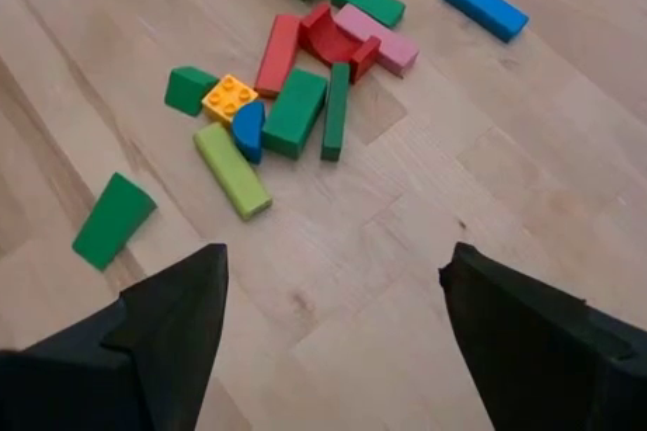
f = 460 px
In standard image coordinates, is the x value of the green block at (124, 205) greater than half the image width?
No
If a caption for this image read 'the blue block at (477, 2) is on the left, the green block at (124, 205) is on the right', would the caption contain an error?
Yes
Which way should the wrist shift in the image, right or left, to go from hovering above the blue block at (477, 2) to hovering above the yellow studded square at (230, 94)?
Left
